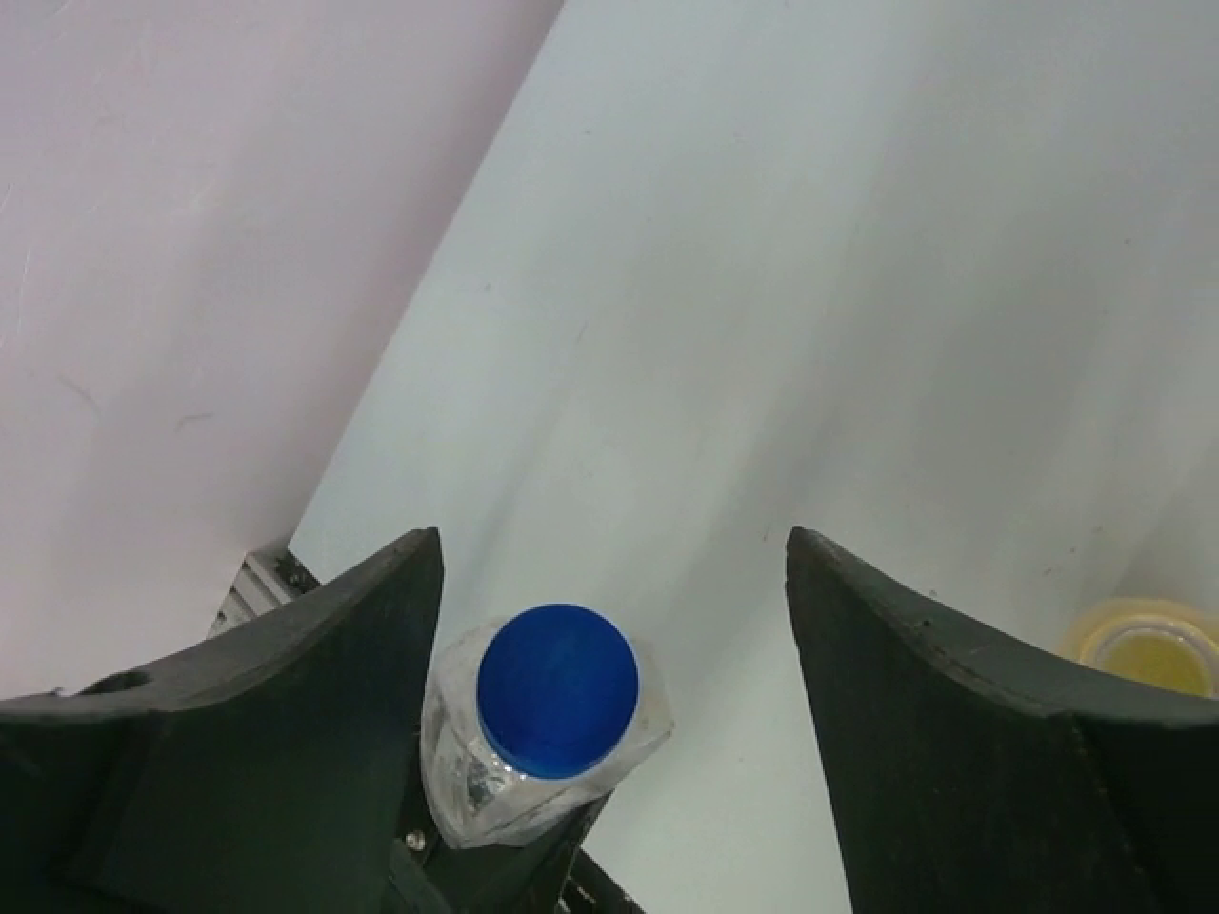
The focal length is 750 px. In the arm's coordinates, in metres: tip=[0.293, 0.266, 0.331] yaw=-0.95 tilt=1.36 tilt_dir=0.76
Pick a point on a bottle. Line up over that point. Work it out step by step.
Bottle: pixel (543, 705)
Spot straight below the gripper: (958, 699)
Offset right in the image ≈ -0.009 m
Offset up in the image ≈ -0.030 m
Image right, in the arm's axes = (cos(yaw), sin(yaw)) = (cos(-0.95), sin(-0.95)) = (0.582, -0.813)
Image up, in the arm's axes = (-sin(yaw), cos(yaw)) = (0.813, 0.582)
Move = offset right * image right + offset up * image up = -0.009 * (0.582, -0.813) + (-0.030) * (0.813, 0.582) = (-0.030, -0.010) m
New position = tip + move = (0.293, 0.266) + (-0.030, -0.010) = (0.263, 0.256) m
Distance to move = sqrt((-0.030)^2 + (-0.010)^2) = 0.032 m
Lined up before the move (within 0.02 m)? 0.032 >= 0.02, so no
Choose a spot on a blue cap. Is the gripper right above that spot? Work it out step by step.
Blue cap: pixel (557, 671)
Spot straight below the gripper: (958, 699)
Offset right in the image ≈ -0.007 m
Offset up in the image ≈ -0.025 m (measured in the arm's xy plane; from this camera angle, the point appears above the landing spot)
Image right, in the arm's axes = (cos(yaw), sin(yaw)) = (cos(-0.95), sin(-0.95)) = (0.582, -0.813)
Image up, in the arm's axes = (-sin(yaw), cos(yaw)) = (0.813, 0.582)
Move = offset right * image right + offset up * image up = -0.007 * (0.582, -0.813) + (-0.025) * (0.813, 0.582) = (-0.024, -0.009) m
New position = tip + move = (0.293, 0.266) + (-0.024, -0.009) = (0.269, 0.257) m
Distance to move = sqrt((-0.024)^2 + (-0.009)^2) = 0.026 m
Lined up (within 0.02 m)? 0.026 >= 0.02, so no
